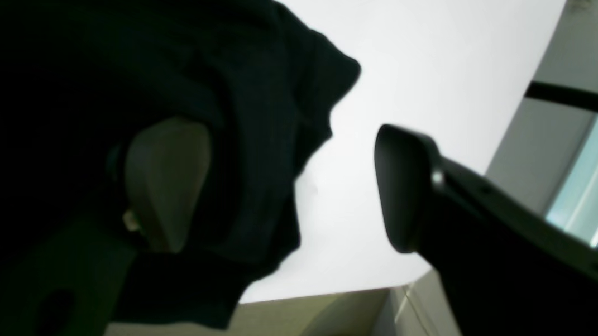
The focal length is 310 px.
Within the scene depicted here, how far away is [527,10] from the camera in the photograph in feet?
0.716

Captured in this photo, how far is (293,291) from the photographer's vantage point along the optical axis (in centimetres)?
21.6

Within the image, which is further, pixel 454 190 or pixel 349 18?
pixel 349 18

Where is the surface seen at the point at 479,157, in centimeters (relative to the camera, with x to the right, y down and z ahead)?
(14.7, -0.9, 25.7)

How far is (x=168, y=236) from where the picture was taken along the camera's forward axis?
7.7 cm

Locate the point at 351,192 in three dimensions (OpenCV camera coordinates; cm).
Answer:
(3.4, 1.6, 20.4)

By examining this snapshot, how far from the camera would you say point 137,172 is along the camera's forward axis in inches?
2.66

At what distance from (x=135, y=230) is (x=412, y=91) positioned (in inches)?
6.93

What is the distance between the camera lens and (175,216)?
3.17 inches

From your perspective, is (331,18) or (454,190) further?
(331,18)

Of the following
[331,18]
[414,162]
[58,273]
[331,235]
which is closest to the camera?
[58,273]

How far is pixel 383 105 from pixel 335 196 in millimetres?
64

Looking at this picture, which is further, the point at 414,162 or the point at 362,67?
the point at 362,67

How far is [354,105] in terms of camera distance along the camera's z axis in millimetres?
176

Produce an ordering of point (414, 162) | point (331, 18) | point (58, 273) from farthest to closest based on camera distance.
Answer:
point (331, 18) > point (414, 162) > point (58, 273)

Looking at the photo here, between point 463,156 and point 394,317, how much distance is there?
1148 millimetres

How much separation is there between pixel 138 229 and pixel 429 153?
0.074 m

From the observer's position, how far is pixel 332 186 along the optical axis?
19.3cm

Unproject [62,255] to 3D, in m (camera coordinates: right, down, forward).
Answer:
(-0.045, 0.017, 0.056)

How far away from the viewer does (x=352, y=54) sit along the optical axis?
0.162 meters

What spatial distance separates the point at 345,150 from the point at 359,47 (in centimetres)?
5.9

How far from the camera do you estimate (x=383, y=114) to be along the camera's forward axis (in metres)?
0.190

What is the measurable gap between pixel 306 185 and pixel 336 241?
57 millimetres
